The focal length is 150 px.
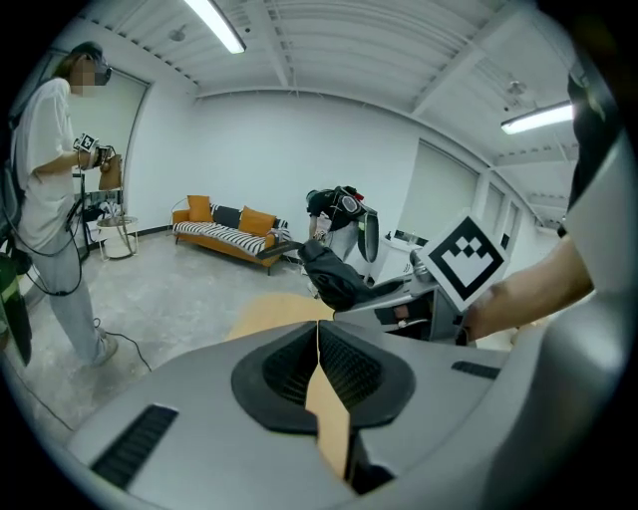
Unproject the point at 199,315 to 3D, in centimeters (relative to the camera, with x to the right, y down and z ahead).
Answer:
(-91.8, 50.8, 96.0)

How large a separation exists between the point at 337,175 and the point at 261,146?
1.232m

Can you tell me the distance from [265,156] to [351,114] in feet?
4.701

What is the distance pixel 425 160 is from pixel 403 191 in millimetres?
749

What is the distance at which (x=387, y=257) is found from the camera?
5.890 ft

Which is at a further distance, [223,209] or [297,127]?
[223,209]

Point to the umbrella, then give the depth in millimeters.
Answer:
(334, 279), 178 millimeters

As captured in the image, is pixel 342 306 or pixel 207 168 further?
pixel 207 168

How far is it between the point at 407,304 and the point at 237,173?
266.2cm

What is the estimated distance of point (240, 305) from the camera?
122.4cm

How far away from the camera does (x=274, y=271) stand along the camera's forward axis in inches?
78.44

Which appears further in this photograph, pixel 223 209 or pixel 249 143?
pixel 223 209

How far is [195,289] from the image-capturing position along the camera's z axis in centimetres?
120.2

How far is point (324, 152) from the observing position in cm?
192.8

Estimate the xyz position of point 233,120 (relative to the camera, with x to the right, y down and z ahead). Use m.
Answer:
(-1.349, -2.144, 1.804)

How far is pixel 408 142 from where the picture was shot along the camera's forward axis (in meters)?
1.791

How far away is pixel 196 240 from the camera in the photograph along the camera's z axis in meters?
1.722

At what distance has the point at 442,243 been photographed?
0.102 meters
